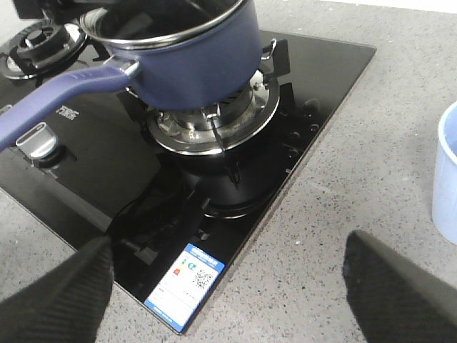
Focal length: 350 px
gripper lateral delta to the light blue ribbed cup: 0.150 m right
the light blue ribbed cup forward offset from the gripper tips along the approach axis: 0.124 m
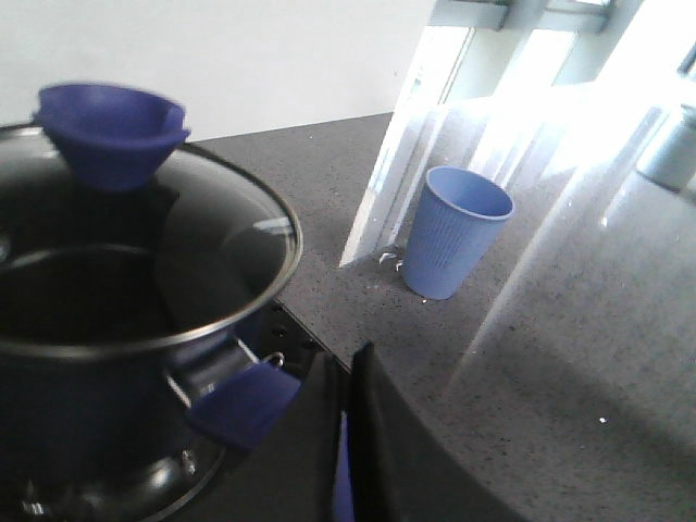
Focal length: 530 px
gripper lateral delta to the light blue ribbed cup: 0.096 m right
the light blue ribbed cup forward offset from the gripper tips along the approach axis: 0.314 m
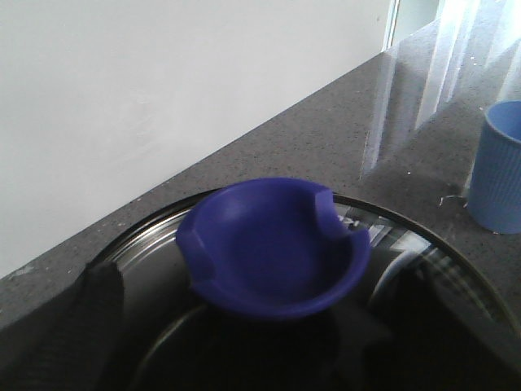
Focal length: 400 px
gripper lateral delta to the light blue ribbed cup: 0.206 m right
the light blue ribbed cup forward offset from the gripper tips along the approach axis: 0.226 m
